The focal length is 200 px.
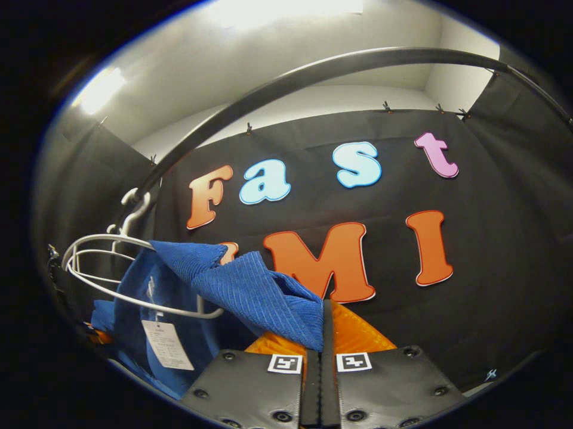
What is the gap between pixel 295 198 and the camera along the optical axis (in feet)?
2.517

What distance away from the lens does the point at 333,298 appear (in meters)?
0.562

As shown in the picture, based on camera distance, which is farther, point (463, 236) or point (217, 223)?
point (217, 223)

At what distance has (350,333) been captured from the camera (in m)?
0.081

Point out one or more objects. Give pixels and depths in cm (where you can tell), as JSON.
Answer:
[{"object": "paper tag", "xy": [163, 344]}, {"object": "black rail", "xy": [315, 74], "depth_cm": 9.5}]

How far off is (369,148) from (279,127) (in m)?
0.543

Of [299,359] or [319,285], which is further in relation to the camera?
[319,285]

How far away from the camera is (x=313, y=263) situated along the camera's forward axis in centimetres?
63.4

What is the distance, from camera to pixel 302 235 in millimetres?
690

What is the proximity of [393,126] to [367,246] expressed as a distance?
0.702 m

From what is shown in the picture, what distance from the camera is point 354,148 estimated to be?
0.766m

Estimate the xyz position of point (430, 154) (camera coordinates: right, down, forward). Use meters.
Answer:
(0.622, -0.315, 0.633)

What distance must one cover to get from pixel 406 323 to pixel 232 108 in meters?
0.730

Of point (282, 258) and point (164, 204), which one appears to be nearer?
point (282, 258)

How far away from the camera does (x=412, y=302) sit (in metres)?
0.459

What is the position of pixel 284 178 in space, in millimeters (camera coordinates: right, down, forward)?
(-12, -180, 829)

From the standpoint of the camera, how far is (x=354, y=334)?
79 mm

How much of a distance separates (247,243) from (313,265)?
28.6 centimetres
